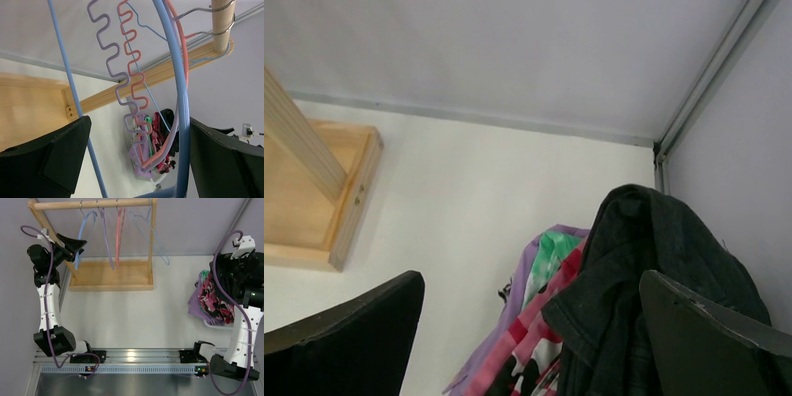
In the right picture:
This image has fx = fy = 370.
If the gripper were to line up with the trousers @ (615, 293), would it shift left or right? right
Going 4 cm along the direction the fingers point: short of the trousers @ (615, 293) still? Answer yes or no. yes
